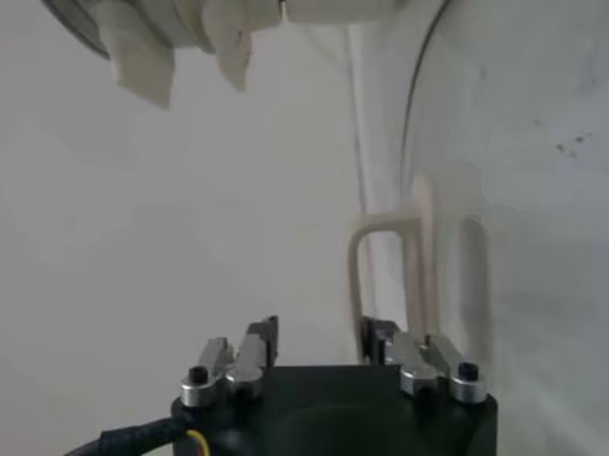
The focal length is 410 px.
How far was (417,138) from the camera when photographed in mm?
298

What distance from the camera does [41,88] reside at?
1.905 feet

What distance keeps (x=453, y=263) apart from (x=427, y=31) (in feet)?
0.484

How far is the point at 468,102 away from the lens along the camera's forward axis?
0.214 meters

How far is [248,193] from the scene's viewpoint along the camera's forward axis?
23.65 inches

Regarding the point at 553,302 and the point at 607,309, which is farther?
the point at 553,302

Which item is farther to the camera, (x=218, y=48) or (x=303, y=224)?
(x=303, y=224)

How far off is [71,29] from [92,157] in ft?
1.266

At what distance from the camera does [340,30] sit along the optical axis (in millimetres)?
574

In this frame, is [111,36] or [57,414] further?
[57,414]

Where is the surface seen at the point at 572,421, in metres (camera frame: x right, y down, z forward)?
(0.105, 0.076, 0.158)

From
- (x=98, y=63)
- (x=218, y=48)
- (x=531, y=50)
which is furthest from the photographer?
(x=98, y=63)

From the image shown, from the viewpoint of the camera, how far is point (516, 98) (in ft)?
0.550

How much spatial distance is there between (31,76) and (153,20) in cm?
46.0

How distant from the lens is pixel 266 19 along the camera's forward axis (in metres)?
0.267

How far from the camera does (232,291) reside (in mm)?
615

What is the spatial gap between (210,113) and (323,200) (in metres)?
0.206

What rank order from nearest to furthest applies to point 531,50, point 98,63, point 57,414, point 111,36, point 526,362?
point 531,50, point 526,362, point 111,36, point 98,63, point 57,414

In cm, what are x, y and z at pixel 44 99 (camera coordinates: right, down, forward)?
(-37.8, -18.6, 58.2)

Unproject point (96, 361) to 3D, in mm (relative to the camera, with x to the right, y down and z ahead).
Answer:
(-325, 208, 625)

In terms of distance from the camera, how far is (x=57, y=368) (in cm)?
62.6

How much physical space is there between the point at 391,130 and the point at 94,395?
23.54 inches

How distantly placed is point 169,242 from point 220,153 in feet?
0.503
